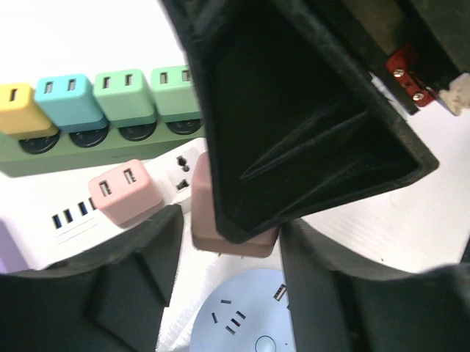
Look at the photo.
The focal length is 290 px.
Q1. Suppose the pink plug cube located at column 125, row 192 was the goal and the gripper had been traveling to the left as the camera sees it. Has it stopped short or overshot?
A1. stopped short

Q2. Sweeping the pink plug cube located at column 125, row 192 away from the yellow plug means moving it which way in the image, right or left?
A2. right

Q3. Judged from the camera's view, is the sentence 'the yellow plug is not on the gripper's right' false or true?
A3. true

